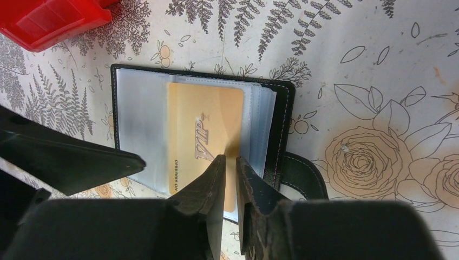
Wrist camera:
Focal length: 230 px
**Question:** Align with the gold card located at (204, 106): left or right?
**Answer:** My answer: left.

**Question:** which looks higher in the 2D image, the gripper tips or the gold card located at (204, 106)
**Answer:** The gold card located at (204, 106) is higher in the 2D image.

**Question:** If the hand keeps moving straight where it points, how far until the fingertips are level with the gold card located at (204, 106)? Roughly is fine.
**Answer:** 3 cm ahead.

